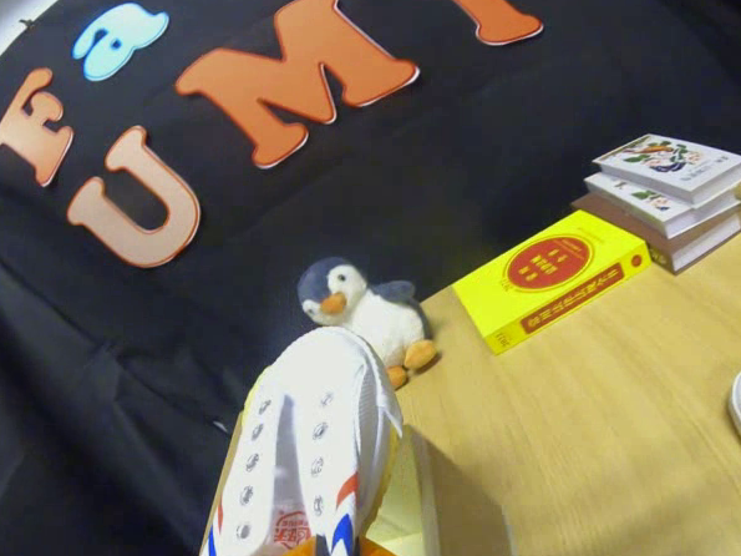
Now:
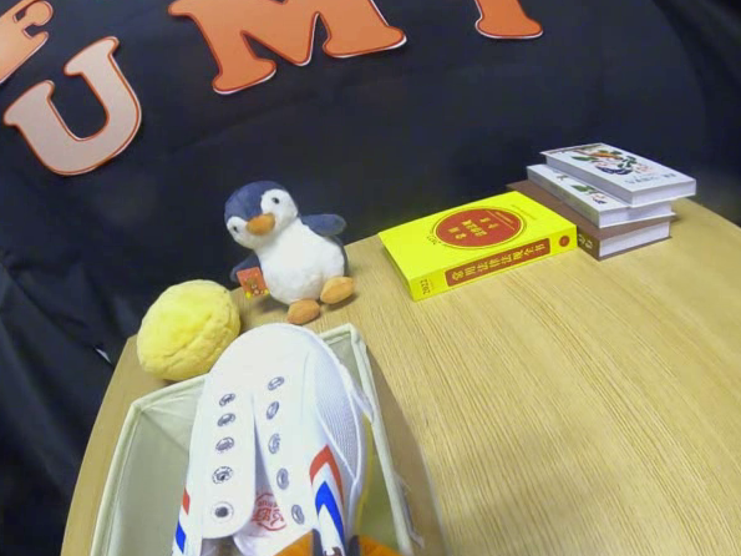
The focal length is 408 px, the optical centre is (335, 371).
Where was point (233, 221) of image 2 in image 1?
[307, 304]
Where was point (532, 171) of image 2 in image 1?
[590, 183]
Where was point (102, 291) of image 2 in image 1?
[211, 369]
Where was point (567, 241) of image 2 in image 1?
[639, 260]
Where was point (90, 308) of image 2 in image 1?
[202, 386]
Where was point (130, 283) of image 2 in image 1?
[235, 359]
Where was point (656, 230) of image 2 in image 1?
[727, 226]
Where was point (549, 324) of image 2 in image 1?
[628, 362]
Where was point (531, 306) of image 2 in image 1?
[608, 342]
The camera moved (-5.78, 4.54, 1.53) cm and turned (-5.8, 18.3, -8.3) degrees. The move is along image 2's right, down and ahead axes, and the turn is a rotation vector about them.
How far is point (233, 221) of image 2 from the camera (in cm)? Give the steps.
Match in image 1: (307, 304)
Lens distortion: too large to triangulate
Depth: about 50.0 cm
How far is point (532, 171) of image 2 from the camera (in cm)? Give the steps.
Match in image 1: (590, 183)
Lens distortion: too large to triangulate
Depth: about 59.7 cm
